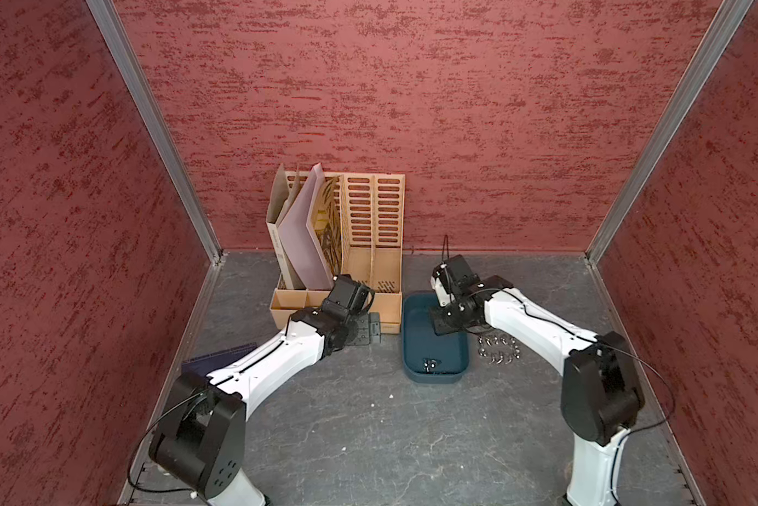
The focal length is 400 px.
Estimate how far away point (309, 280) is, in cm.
101.5
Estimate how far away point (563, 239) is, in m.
1.236
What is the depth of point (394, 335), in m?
1.041
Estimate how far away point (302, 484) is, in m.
0.815
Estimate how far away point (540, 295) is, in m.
1.146
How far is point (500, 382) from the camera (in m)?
0.962
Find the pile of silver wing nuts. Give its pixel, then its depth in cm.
(429, 364), 97.8 cm
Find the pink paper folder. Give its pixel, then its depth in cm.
(309, 261), 102.4 cm
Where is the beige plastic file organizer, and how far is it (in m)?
(357, 221), 1.174 m
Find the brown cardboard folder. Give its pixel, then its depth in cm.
(282, 192), 98.5 cm
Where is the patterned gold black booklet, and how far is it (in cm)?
(327, 225), 102.2 cm
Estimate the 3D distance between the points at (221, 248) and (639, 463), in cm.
125.2
